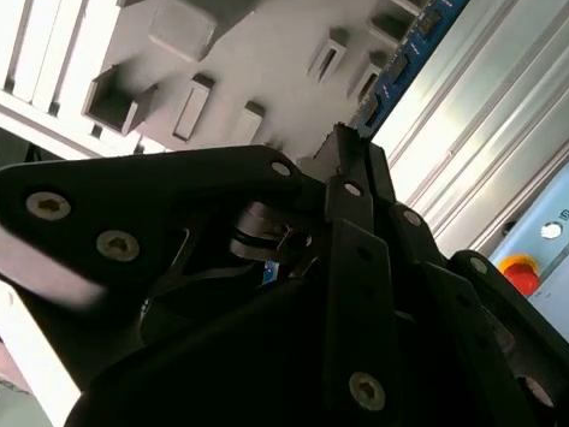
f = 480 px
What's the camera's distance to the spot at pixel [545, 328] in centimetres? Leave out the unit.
10.7
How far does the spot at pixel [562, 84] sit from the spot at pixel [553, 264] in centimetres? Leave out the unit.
15.8
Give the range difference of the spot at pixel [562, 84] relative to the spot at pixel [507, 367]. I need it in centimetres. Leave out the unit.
27.7
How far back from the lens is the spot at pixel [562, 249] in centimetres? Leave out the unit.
39.9
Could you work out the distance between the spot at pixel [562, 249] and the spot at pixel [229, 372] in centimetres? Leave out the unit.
41.5
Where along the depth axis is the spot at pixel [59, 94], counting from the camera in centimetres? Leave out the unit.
42.1
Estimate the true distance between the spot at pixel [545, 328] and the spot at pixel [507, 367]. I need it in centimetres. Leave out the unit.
3.3
